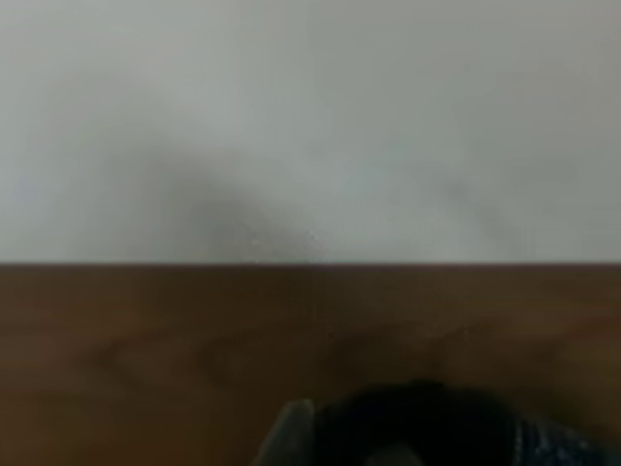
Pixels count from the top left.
Question: How much distance separates the camera from pixel column 75, row 63?
Answer: It's 54.2 cm away.

Question: Distance of pixel column 116, row 84 from the lens?
Answer: The depth is 55.9 cm.

Question: How far off is pixel column 241, row 298 from whoever took this picture?
Answer: It's about 71.0 cm away.

Question: How far does the camera sit from pixel column 474, row 118?
Answer: It's 60.8 cm away.

Question: checking depth order, pixel column 315, row 28 or pixel column 490, row 146 nearer the camera?
Answer: It looks like pixel column 315, row 28 is nearer.

Question: Distance of pixel column 474, row 118 relative to pixel column 116, row 84?
Answer: ~28.4 cm

Question: need distance pixel column 75, row 63 to pixel column 241, row 298
Answer: Estimated: 27.1 cm.

Question: Find the distance between pixel column 492, row 1 and pixel column 315, row 28.
Answer: Straight line: 12.9 cm.

